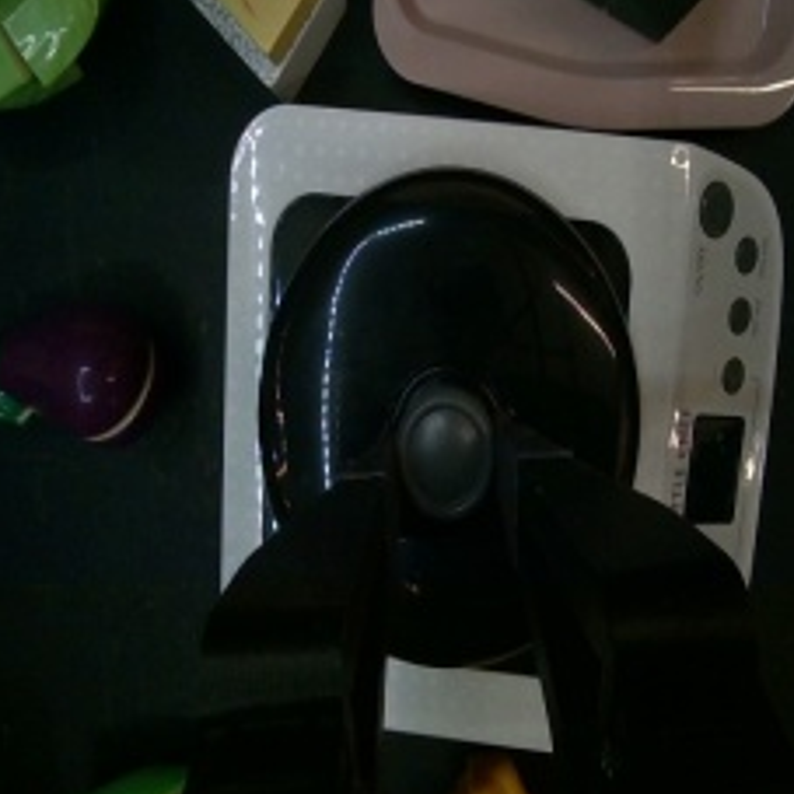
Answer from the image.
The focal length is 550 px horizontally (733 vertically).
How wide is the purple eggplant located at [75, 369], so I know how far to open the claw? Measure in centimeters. approx. 4 centimeters
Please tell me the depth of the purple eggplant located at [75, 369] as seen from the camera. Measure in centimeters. approx. 17 centimeters
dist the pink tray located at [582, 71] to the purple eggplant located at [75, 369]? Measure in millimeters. approx. 184 millimeters
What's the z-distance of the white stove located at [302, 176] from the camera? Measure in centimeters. approx. 17 centimeters
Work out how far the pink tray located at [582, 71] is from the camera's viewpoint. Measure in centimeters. approx. 19 centimeters
